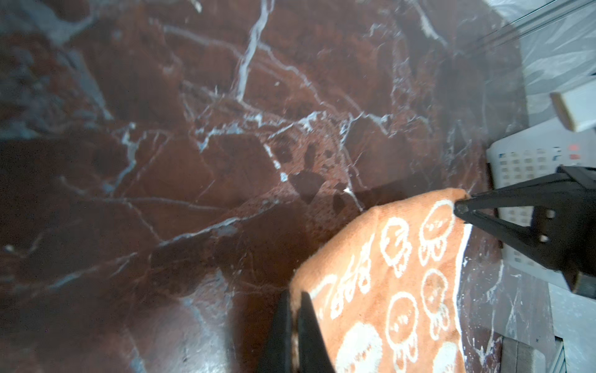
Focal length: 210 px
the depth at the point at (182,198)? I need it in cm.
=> I'd estimate 11.5 centimeters.
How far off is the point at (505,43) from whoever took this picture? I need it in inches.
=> About 16.9 inches from the camera.
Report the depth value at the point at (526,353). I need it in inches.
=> Somewhere near 12.1 inches.
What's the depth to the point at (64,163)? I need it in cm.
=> It's roughly 9.3 centimeters from the lens.
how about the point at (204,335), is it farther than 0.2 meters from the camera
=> no
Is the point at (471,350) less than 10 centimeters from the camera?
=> no
